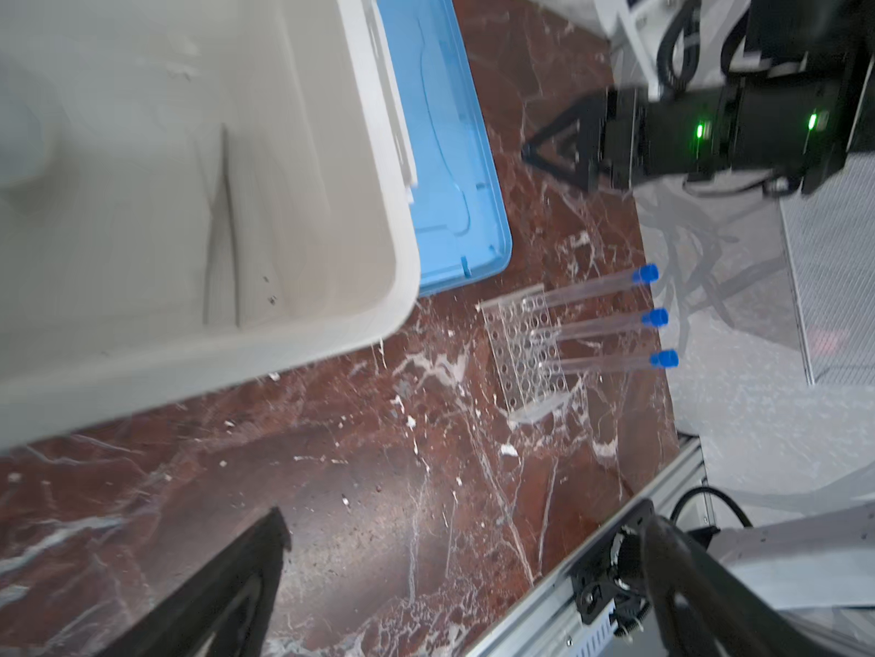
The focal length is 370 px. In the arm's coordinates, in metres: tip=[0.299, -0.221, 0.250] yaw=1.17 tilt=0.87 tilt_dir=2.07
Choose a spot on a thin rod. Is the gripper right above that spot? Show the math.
Thin rod: at (232, 232)
Spot straight below the gripper: (272, 447)
Offset right in the image ≈ -0.040 m
Offset up in the image ≈ 0.148 m
Image right, in the arm's axes = (cos(yaw), sin(yaw)) = (cos(1.17), sin(1.17)) = (0.390, 0.921)
Image up, in the arm's axes = (-sin(yaw), cos(yaw)) = (-0.921, 0.390)
Move = offset right · image right + offset up · image up = -0.040 · (0.390, 0.921) + 0.148 · (-0.921, 0.390) = (-0.152, 0.021) m
New position = tip + move = (0.299, -0.221) + (-0.152, 0.021) = (0.147, -0.200) m
Length of the move = √((-0.152)² + 0.021²) = 0.153 m
Lined up (within 0.02 m)? 0.153 ≥ 0.02, so no
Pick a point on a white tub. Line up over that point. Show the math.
White tub: at (337, 170)
Spot straight below the gripper: (272, 447)
Offset right in the image ≈ -0.006 m (measured parallel to the ground, though from here the point appears right of the landing spot)
Offset up in the image ≈ 0.141 m
Image right, in the arm's axes = (cos(yaw), sin(yaw)) = (cos(1.17), sin(1.17)) = (0.390, 0.921)
Image up, in the arm's axes = (-sin(yaw), cos(yaw)) = (-0.921, 0.390)
Move = offset right · image right + offset up · image up = -0.006 · (0.390, 0.921) + 0.141 · (-0.921, 0.390) = (-0.132, 0.049) m
New position = tip + move = (0.299, -0.221) + (-0.132, 0.049) = (0.167, -0.172) m
Length of the move = √((-0.132)² + 0.049²) = 0.141 m
Lined up to begin with (within 0.02 m)? 0.141 ≥ 0.02, so no
